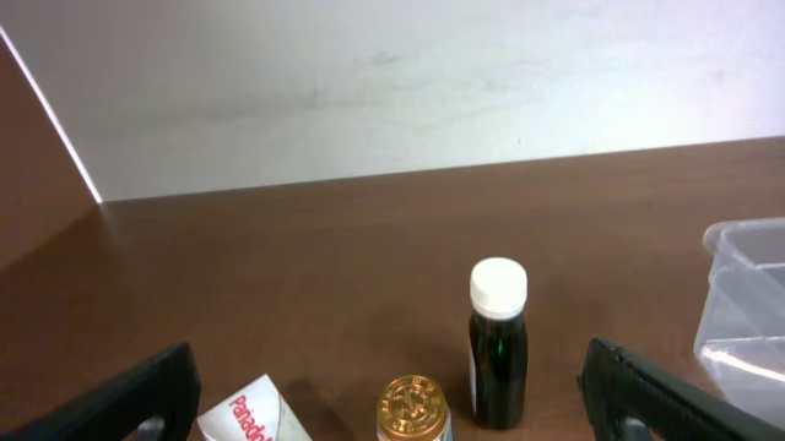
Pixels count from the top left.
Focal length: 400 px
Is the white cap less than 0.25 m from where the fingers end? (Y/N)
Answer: Y.
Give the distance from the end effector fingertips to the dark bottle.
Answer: Distance is 0.131 m.
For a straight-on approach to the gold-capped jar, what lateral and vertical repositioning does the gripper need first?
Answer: 0.012 m right and 0.116 m down in the gripper frame.
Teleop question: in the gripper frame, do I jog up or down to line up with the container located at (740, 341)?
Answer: To aim directly at the container located at (740, 341), the end effector must shift, in its own frame, down.
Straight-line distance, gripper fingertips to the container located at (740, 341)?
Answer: 0.302 m.
